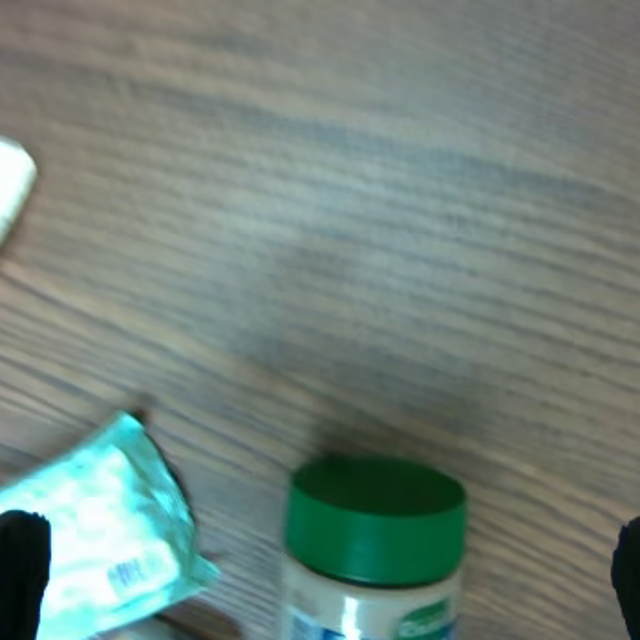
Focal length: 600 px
To shift the view from the teal packet at x=130, y=567 toward the green lid, should the camera pan right or left?
Answer:
right
If you number the objects in this photo along a horizontal line so that the teal packet at x=130, y=567 gets a smaller number than the green lid, do you start counting from the left or right?
Answer:
left
